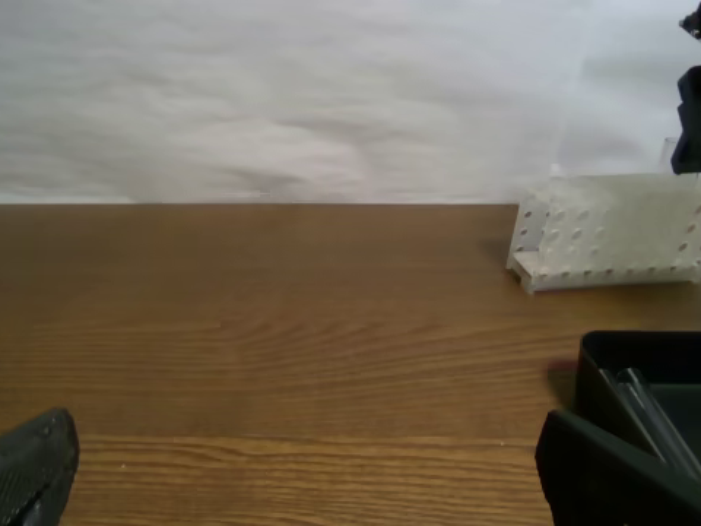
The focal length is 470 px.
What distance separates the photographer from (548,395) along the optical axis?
0.354 m

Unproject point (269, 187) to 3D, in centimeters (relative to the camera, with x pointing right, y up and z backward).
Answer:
(-11.1, 10.2, -63.4)

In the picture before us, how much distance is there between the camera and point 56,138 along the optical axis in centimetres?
58.7

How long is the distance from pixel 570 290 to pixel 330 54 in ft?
1.207

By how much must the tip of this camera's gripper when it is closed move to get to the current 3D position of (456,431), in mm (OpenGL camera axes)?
(78, -75, -224)

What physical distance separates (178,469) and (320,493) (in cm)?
8.8

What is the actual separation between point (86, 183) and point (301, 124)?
0.308 meters

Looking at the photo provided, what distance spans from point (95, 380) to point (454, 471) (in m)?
0.262

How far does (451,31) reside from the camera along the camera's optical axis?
1.816 ft

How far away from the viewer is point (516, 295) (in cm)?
46.4

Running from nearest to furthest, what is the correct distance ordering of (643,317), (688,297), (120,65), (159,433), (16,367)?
1. (159,433)
2. (16,367)
3. (643,317)
4. (688,297)
5. (120,65)

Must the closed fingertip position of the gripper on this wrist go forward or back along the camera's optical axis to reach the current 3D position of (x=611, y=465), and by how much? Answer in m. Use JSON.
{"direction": "back", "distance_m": 0.019}

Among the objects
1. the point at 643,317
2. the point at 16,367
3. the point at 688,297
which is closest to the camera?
the point at 16,367

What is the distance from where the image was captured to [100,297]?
433mm

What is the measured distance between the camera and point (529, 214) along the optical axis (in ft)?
1.501

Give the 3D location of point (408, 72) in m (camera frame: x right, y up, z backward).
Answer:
(0.067, 0.227, -0.572)

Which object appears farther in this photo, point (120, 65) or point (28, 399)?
point (120, 65)

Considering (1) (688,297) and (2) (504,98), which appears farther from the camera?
(2) (504,98)

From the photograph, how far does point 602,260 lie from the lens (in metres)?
0.464

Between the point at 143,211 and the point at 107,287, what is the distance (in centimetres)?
19.1

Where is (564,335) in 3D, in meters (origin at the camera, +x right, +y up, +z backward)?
(0.178, -0.061, -0.415)

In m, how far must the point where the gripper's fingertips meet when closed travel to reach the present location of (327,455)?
0.218

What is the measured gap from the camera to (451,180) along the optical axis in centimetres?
63.9

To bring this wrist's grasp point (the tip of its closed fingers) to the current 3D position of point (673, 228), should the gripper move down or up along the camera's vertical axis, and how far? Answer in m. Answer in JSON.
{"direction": "up", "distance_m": 0.067}

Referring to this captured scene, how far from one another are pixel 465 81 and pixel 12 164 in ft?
1.980

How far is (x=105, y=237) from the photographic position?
54.0cm
